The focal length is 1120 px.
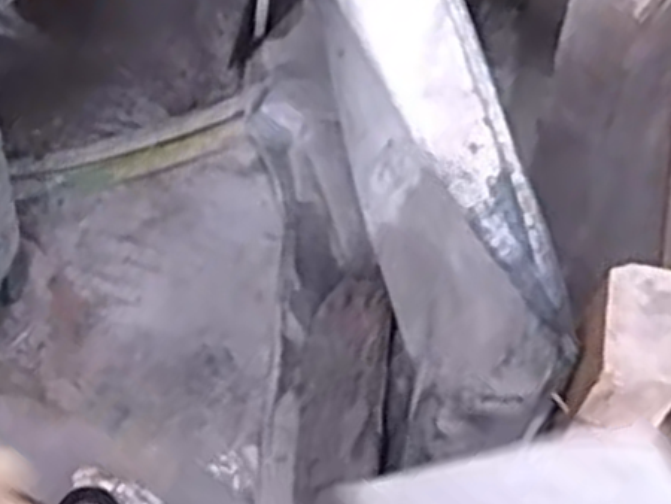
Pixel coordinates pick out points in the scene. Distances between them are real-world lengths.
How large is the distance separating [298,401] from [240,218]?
259 millimetres

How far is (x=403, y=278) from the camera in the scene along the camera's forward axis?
111.8 centimetres

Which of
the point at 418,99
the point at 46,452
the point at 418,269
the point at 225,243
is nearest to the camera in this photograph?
the point at 418,99

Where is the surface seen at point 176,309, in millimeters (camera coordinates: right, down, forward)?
(-202, 73, 1404)

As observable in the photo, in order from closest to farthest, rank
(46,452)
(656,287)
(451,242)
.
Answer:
(656,287), (451,242), (46,452)

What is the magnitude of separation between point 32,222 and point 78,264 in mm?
84

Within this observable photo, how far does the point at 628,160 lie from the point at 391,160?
0.207m

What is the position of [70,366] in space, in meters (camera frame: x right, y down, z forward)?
(-0.325, 0.141, 1.346)

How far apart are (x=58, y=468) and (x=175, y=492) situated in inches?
5.61

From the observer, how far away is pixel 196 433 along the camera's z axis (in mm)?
1350

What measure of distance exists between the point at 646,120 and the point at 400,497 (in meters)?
0.605

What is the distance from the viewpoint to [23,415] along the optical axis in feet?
4.300

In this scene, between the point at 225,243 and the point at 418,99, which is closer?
the point at 418,99

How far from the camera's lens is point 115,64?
156.1 cm

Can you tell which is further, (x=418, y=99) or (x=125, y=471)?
(x=125, y=471)

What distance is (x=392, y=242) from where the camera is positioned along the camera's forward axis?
112.0 centimetres

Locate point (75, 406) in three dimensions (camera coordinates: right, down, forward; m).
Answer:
(-0.317, 0.189, 1.335)

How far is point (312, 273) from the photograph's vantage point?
4.652 ft

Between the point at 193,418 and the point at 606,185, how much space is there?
1.925 feet

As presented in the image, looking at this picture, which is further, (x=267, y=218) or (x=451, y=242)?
(x=267, y=218)

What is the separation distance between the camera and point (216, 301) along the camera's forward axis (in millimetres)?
1420

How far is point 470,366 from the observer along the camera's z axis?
90.5 cm

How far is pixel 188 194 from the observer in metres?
1.480
